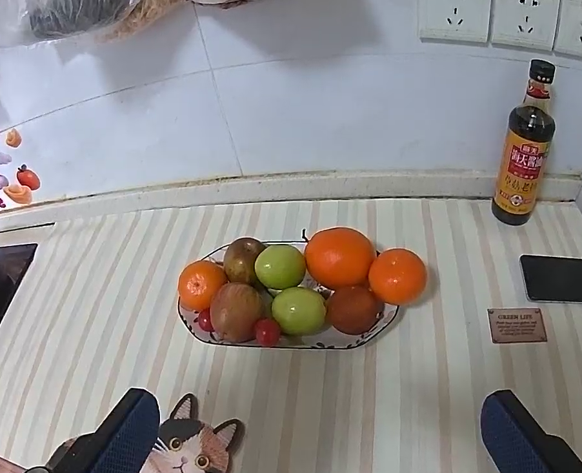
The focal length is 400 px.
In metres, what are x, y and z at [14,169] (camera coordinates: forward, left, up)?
(0.638, 0.541, 0.146)

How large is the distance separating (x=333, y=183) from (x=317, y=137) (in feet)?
0.260

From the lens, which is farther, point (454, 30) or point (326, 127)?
point (326, 127)

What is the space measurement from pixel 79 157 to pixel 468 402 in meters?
0.681

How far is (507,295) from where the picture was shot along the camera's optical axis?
44.2 cm

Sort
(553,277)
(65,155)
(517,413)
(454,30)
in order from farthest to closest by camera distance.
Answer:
(65,155) → (553,277) → (454,30) → (517,413)

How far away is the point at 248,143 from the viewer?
1.869 feet

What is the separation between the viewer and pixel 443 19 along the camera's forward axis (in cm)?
39.0

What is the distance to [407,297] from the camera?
40.6cm

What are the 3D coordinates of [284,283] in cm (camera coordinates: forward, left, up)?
(44.3, 0.7, -5.2)

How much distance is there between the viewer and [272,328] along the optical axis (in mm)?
414

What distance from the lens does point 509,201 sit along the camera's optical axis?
0.495m

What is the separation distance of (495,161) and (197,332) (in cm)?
47.5

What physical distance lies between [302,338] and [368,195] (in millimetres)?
261

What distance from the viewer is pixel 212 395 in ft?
1.380

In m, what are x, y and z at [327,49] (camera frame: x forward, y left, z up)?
(0.449, -0.041, 0.230)

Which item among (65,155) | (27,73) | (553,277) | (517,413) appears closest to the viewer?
(517,413)

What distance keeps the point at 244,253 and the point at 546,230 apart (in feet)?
1.419

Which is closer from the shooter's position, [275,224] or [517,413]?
[517,413]

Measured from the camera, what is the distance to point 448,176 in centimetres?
55.3

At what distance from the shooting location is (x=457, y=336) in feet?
1.374

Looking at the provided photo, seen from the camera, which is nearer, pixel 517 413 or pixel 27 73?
pixel 517 413

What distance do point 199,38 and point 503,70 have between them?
0.381 meters
